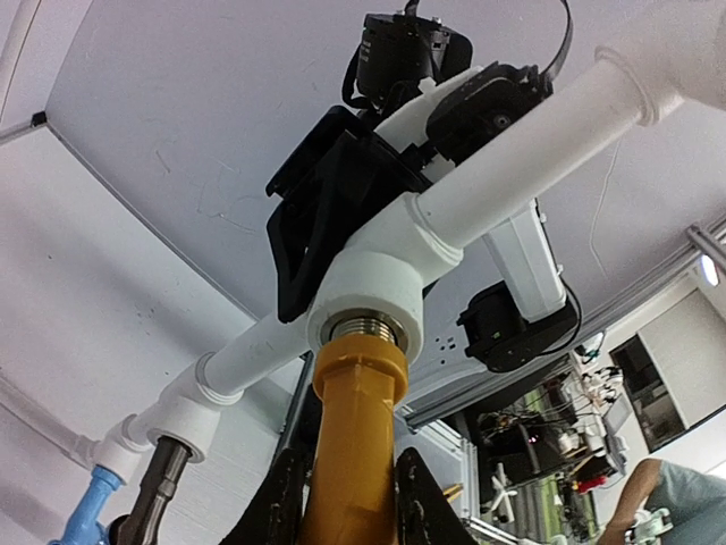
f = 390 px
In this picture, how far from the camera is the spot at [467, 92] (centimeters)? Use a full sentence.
The depth of the spot at [467, 92] is 14.2 centimeters.
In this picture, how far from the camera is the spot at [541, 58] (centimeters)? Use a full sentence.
The depth of the spot at [541, 58] is 43.4 centimeters.
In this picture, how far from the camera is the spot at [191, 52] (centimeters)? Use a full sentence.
The depth of the spot at [191, 52] is 49.8 centimeters.
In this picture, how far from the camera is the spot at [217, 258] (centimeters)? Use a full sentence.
The depth of the spot at [217, 258] is 68.8 centimeters.
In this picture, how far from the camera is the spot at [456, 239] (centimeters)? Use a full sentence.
The depth of the spot at [456, 239] is 13.1 centimeters.
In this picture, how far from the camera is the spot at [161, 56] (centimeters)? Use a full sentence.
The depth of the spot at [161, 56] is 50.3 centimeters.
